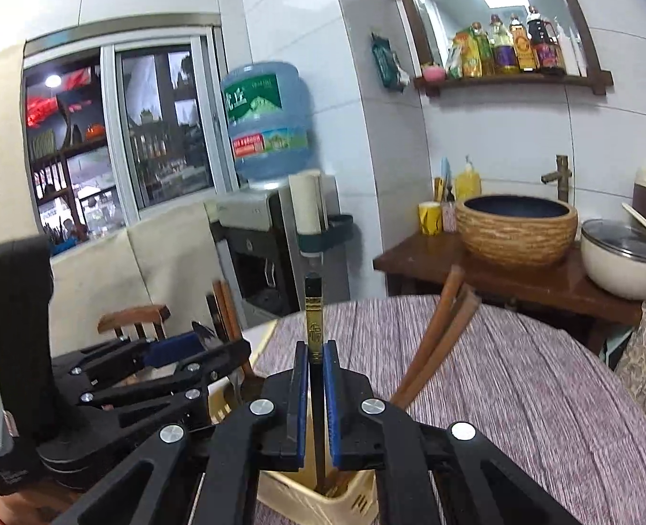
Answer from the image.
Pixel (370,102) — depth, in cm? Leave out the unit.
78.9

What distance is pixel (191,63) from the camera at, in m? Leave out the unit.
0.865

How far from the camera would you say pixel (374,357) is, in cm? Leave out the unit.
45.2

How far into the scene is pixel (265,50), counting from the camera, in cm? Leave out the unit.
92.2

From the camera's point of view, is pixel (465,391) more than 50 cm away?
No.

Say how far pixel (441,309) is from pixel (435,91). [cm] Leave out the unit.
110.3

